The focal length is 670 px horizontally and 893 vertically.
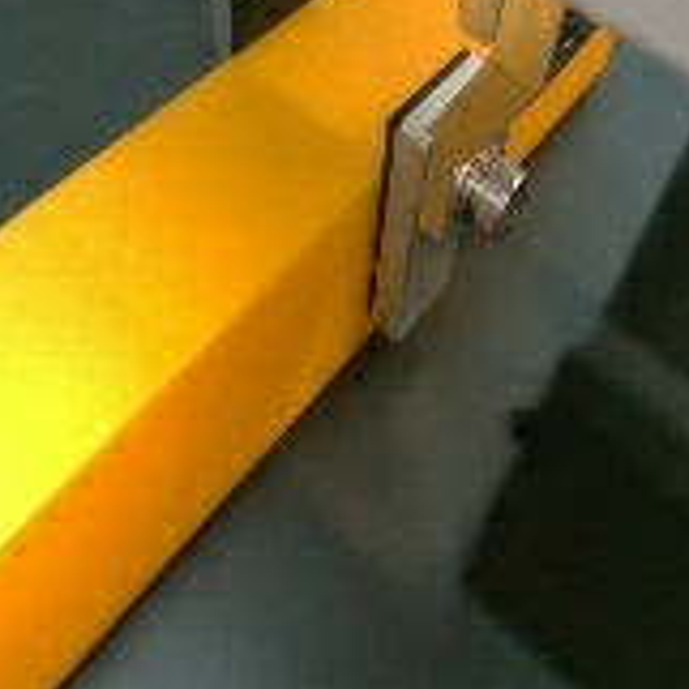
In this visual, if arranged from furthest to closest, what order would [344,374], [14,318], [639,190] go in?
[639,190], [344,374], [14,318]

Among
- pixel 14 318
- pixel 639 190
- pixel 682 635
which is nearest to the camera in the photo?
pixel 14 318

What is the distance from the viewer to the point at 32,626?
9.0 centimetres

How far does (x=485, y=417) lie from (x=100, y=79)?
5.04 inches

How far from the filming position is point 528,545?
0.131 meters

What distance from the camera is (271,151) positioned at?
11.5cm

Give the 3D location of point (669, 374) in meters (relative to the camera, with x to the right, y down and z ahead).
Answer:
(0.068, 0.005, 0.147)

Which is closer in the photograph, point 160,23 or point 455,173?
point 455,173

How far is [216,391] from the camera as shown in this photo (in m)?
0.102

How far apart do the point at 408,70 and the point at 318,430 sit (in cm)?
5.7

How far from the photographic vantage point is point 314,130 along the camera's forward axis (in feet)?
0.391

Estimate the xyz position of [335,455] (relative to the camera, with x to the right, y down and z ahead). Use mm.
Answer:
(-2, 17, 137)

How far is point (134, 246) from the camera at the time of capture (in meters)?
0.102

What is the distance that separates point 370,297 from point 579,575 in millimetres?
55

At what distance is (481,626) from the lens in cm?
12.4

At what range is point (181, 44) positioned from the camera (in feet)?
0.650

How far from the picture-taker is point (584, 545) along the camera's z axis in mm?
131

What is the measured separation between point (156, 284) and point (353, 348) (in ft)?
0.165

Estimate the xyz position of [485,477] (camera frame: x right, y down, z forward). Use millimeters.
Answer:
(28, 20, 139)

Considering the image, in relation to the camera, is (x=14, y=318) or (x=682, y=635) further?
(x=682, y=635)

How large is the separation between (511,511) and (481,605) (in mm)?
17

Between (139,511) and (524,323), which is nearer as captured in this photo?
(139,511)
